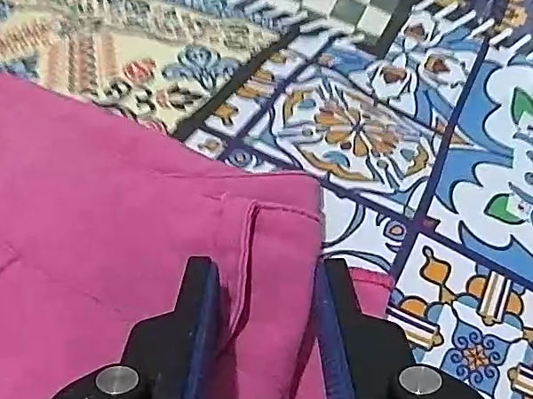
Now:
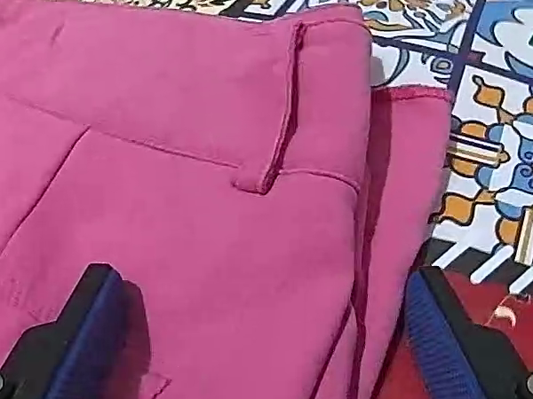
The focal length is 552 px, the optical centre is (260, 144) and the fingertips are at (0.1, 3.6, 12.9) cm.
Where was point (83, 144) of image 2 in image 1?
[10, 275]
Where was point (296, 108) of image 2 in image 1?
[246, 305]
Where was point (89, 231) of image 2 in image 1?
[2, 368]
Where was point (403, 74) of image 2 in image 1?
[355, 236]
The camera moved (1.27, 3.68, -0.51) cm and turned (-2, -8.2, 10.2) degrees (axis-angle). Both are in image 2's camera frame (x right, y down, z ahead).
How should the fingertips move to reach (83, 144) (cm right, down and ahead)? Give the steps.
Same point in image 1: (10, 275)
Lens distortion: too large to triangulate
Depth by eye ~ 14.9 cm
Right of the camera ~ -5.0 cm
Down from the camera ~ 0.0 cm
Offset = (right, down, depth) - fingertips = (-5.0, 0.0, 14.9) - (0.1, 3.6, 12.9) = (-5.1, -3.6, 2.0) cm
Between the fingers? no
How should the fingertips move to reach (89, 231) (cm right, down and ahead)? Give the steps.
Same point in image 1: (2, 368)
Lens distortion: too large to triangulate
Depth by eye ~ 13.2 cm
Right of the camera ~ -4.3 cm
Down from the camera ~ 2.2 cm
Offset = (right, down, depth) - fingertips = (-4.3, 2.2, 13.2) - (0.1, 3.6, 12.9) = (-4.4, -1.4, 0.3) cm
Between the fingers? maybe
